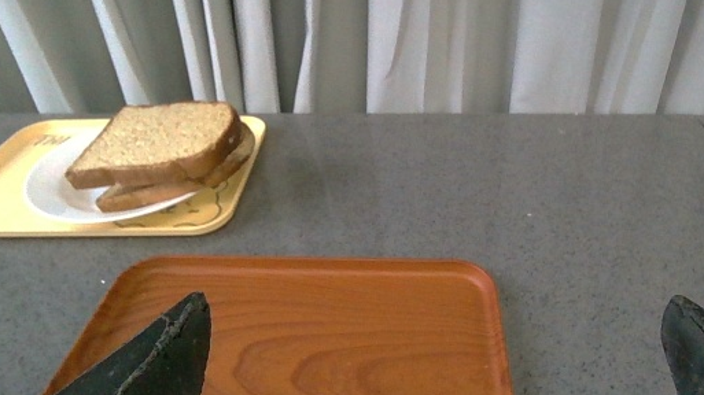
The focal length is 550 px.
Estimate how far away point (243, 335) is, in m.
0.41
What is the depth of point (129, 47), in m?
0.68
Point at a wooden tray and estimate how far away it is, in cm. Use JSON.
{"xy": [356, 392], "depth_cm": 36.2}
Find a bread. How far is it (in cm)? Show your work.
Position in the image: (151, 146)
Edge pixels: (85, 149), (240, 139)
Size in the image = √((240 - 85)² + (149 - 139)²) = 155 px
Real size ≈ 14.3 cm
Depth = focal length · real size / size in the image = 550 · 14.3 / 155 = 50.7 cm
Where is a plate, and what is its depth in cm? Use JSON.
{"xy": [51, 195], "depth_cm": 52.9}
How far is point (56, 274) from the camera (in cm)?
47.0
